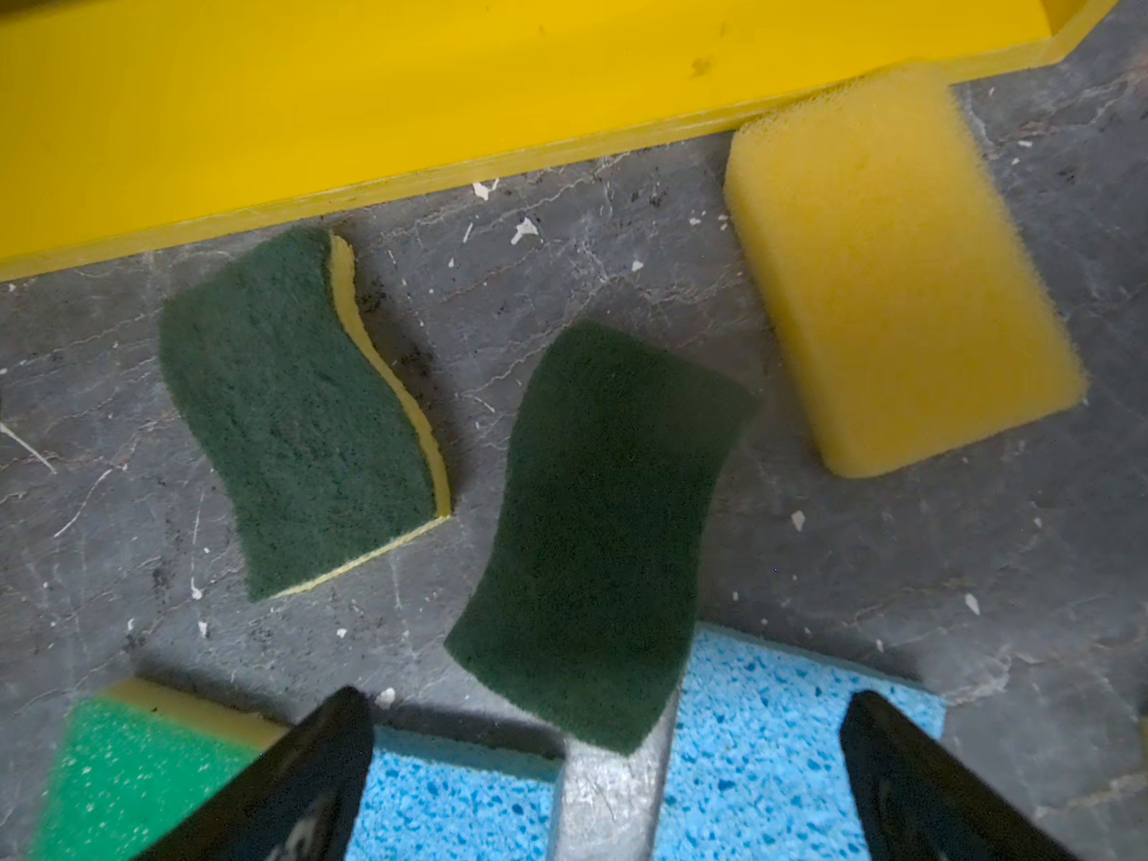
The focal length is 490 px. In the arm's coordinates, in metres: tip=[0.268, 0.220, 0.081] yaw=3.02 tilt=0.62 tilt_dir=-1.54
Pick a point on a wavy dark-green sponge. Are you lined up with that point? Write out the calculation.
Wavy dark-green sponge: at (599, 526)
Where the gripper would land if it went straight down: (636, 640)
Offset right in the image ≈ -0.012 m
Offset up in the image ≈ 0.032 m
Image right, in the arm's axes = (cos(yaw), sin(yaw)) = (cos(3.02), sin(3.02)) = (-0.993, 0.121)
Image up, in the arm's axes = (-sin(yaw), cos(yaw)) = (-0.121, -0.993)
Move = offset right · image right + offset up · image up = -0.012 · (-0.993, 0.121) + 0.032 · (-0.121, -0.993) = (0.008, -0.033) m
Target = tip + move = (0.268, 0.220) + (0.008, -0.033) = (0.276, 0.187) m
Length of the move = √(0.008² + (-0.033)²) = 0.034 m
Lined up (within 0.02 m)? 0.034 ≥ 0.02, so no
